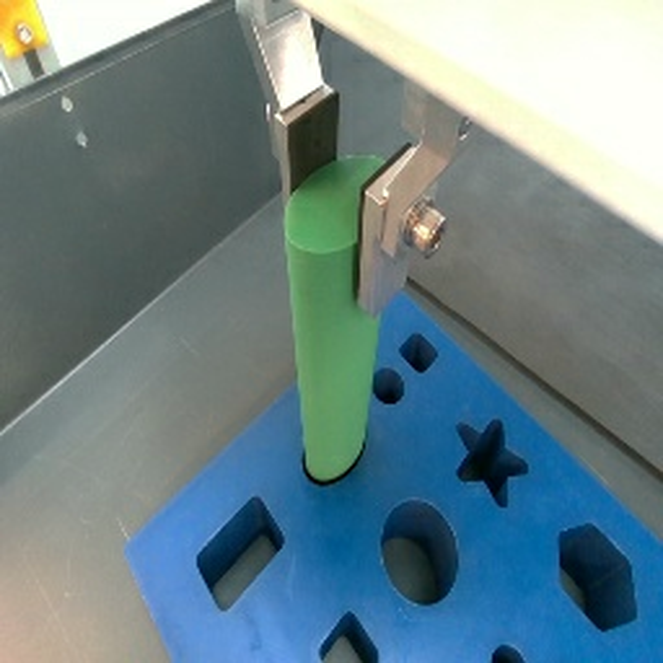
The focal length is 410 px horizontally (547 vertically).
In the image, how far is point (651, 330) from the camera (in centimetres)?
29.9

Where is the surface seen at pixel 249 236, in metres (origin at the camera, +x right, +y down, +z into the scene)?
(-0.077, -0.073, 0.418)

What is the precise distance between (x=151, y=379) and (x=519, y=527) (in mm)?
278

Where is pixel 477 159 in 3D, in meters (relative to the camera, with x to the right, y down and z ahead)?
(0.136, -0.114, 0.355)

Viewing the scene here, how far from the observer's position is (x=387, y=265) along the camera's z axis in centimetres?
12.7

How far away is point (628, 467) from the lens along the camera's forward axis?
30.6 centimetres

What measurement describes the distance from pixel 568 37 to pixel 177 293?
360mm

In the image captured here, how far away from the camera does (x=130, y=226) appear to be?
33.9cm

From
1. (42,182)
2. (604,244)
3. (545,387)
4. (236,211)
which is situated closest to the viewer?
(42,182)

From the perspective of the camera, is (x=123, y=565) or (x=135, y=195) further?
(x=135, y=195)

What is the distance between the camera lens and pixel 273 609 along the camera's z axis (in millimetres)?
207

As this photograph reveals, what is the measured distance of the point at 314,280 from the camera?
0.13 metres

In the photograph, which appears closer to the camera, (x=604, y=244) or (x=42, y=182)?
(x=42, y=182)

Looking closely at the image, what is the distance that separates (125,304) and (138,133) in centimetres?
10.9

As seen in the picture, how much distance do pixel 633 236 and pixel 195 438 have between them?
35.1cm

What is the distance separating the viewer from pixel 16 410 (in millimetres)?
310

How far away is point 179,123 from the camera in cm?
34.7

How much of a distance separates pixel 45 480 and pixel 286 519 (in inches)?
7.35

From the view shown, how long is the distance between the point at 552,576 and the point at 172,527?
0.693 feet

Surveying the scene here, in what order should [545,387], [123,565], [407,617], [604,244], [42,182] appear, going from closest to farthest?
[407,617]
[123,565]
[42,182]
[604,244]
[545,387]

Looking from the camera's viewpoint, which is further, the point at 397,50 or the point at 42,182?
the point at 42,182

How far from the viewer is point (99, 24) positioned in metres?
0.34

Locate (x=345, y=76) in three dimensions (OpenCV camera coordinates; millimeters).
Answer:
(22, -196, 413)
